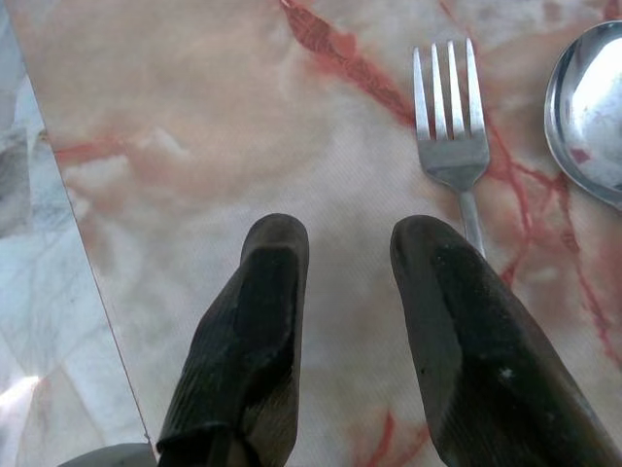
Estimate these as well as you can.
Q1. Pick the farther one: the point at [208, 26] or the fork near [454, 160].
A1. The point at [208, 26].

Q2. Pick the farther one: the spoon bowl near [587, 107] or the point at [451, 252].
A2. The spoon bowl near [587, 107].

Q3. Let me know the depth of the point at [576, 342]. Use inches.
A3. Roughly 4.3 in.

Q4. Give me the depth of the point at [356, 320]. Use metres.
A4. Roughly 0.126 m.

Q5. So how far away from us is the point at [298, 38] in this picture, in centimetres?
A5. Roughly 17.6 cm.

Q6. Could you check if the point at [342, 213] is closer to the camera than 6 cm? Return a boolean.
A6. False

